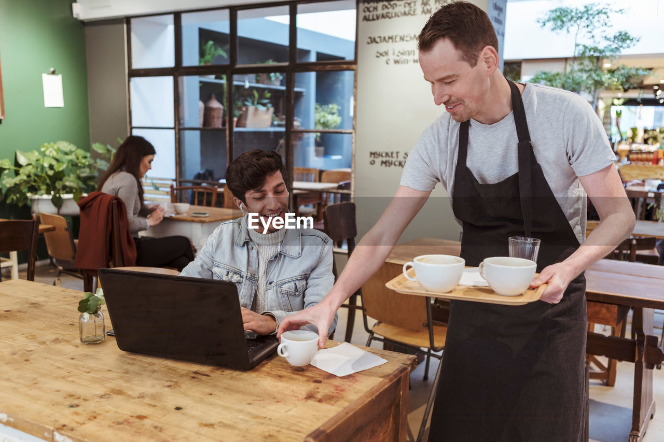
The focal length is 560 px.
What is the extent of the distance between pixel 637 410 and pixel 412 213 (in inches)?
69.9

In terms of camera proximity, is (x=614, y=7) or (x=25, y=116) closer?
(x=25, y=116)

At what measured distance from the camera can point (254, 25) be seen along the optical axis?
5414 millimetres

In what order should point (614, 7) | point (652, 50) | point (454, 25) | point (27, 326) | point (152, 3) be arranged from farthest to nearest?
1. point (652, 50)
2. point (614, 7)
3. point (152, 3)
4. point (27, 326)
5. point (454, 25)

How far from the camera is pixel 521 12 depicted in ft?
33.5

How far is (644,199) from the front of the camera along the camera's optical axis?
5594 millimetres

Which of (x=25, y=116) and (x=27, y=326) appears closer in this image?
(x=27, y=326)

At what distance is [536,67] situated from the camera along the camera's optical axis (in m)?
10.3

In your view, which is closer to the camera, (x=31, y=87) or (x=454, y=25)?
(x=454, y=25)

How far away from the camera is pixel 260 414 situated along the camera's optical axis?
1090 mm

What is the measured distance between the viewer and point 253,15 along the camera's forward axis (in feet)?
17.8

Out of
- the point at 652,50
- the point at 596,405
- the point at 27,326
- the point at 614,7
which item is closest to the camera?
the point at 27,326

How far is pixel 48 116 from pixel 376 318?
491 centimetres

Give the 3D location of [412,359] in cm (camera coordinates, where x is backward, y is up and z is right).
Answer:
(-140, -35, 20)

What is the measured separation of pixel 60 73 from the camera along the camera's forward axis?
6168 millimetres

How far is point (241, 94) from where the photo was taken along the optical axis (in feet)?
18.3

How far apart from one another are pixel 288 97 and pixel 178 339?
424cm

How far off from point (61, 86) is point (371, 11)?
11.1ft

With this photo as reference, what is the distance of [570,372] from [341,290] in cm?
64

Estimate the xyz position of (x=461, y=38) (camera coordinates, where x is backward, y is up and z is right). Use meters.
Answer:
(-1.27, 0.42, 0.30)

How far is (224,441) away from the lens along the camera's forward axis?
0.99m

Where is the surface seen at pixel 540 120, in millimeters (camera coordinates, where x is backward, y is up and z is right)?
(-1412, 254, 528)

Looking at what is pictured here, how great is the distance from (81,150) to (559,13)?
251 inches
